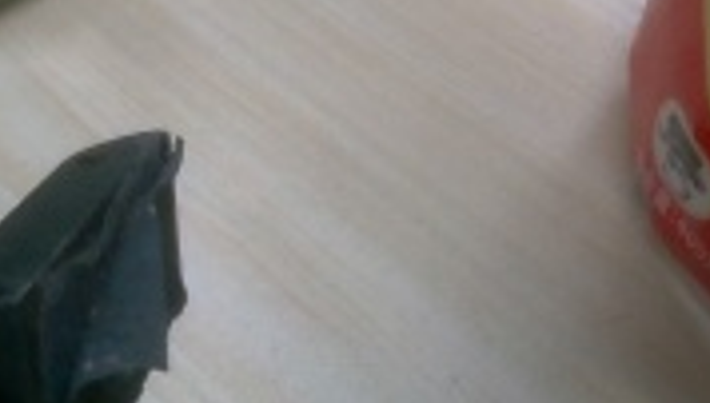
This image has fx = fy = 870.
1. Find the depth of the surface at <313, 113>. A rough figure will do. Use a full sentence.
The range from the camera to the surface at <313, 113> is 196 millimetres.
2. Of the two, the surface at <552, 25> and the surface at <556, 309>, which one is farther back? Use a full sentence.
Between the surface at <556, 309> and the surface at <552, 25>, the one that lies farther from the camera is the surface at <552, 25>.
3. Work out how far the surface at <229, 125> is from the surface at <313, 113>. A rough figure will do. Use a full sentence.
distance from the surface at <229, 125> to the surface at <313, 113> is roughly 19 millimetres
